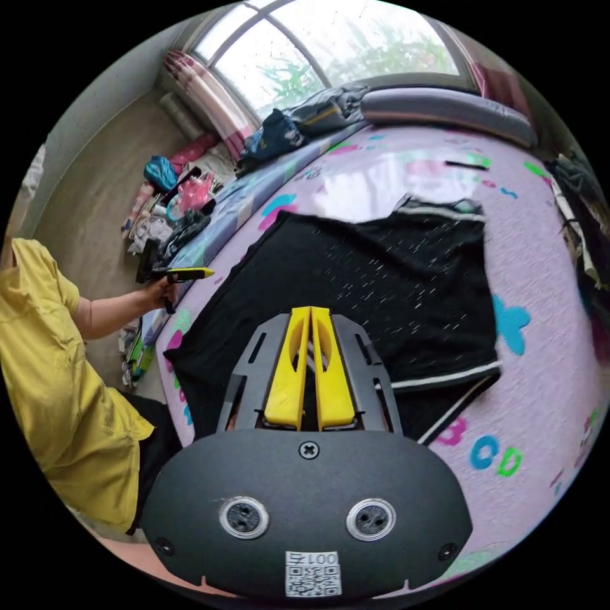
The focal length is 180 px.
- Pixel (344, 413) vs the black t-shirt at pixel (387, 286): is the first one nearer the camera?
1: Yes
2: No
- 1
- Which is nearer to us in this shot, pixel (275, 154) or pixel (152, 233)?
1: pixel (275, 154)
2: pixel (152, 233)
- 1
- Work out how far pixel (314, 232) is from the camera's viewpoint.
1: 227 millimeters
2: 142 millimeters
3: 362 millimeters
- 3
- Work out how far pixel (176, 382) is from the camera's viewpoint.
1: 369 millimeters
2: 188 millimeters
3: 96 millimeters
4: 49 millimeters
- 1
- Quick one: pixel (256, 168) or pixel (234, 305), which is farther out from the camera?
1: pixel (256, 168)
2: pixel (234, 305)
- 1
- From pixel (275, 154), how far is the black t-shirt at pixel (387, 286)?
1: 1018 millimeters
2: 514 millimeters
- 1
